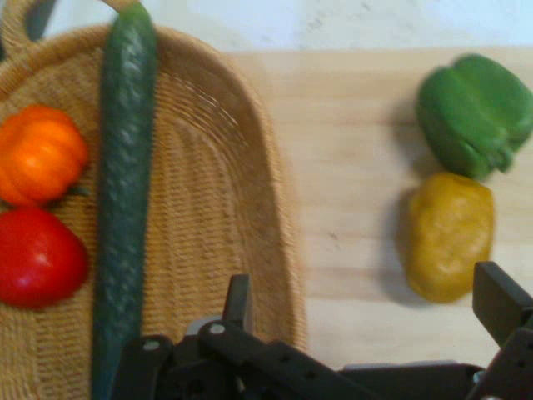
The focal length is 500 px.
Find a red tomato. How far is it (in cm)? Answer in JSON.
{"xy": [37, 259], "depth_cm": 34.7}
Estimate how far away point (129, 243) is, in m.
0.35
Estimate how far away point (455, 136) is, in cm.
34.6
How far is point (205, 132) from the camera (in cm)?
41.8
